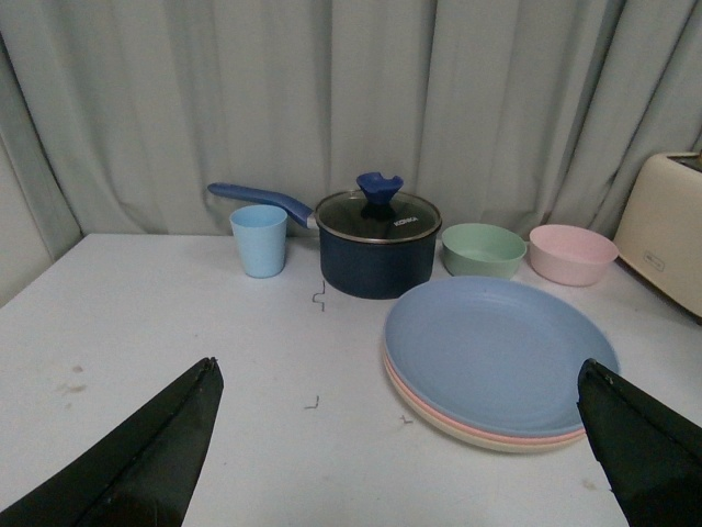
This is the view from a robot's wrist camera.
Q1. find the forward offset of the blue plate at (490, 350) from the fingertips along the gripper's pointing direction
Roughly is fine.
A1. 29 cm

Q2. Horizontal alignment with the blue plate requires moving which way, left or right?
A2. Right

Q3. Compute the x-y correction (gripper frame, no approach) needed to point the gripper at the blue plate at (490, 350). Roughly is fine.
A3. 14 cm to the right and 24 cm down

